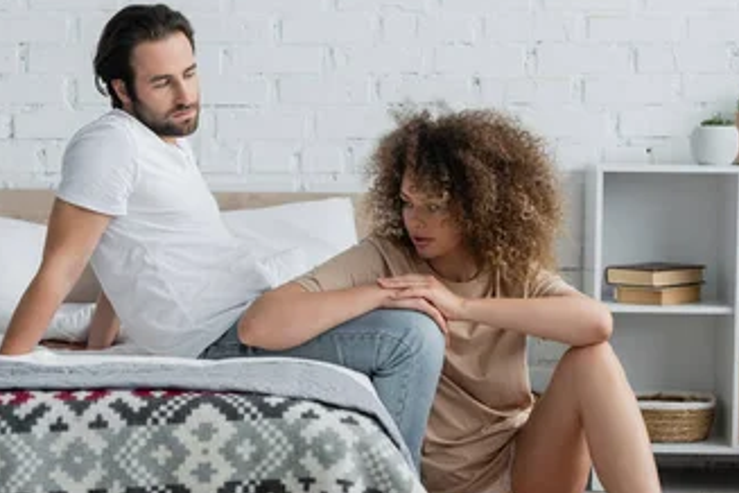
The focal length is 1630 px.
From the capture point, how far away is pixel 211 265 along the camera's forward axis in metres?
2.79

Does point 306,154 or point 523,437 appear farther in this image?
point 306,154

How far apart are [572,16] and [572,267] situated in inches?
25.8

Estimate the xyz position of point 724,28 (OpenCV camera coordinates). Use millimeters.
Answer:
(925, -568, 4267)

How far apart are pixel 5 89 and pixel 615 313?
1.69 meters

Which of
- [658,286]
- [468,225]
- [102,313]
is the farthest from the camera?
[658,286]

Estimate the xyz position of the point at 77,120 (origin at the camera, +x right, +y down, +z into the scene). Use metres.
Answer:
(-0.76, -0.33, 4.26)

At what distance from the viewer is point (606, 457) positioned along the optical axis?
8.47 ft

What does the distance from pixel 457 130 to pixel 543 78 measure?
1.66m

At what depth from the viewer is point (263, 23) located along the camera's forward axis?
14.0ft

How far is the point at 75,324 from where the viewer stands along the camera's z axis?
346 cm

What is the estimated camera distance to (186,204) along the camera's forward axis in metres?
2.79

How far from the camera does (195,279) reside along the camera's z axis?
9.09ft

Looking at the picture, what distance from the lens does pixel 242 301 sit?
2789 millimetres

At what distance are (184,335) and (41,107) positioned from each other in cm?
167

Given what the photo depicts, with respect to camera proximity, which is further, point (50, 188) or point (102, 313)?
point (50, 188)

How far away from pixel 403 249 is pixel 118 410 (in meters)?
0.73

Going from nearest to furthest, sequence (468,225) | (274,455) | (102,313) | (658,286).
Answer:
(274,455) → (468,225) → (102,313) → (658,286)

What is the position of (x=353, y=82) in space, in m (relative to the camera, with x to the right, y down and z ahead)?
(-0.04, -0.43, 4.27)

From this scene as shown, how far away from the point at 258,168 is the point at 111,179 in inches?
63.2

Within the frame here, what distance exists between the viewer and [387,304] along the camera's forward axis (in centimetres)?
261

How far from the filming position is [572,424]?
267cm

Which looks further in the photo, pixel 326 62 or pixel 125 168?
pixel 326 62
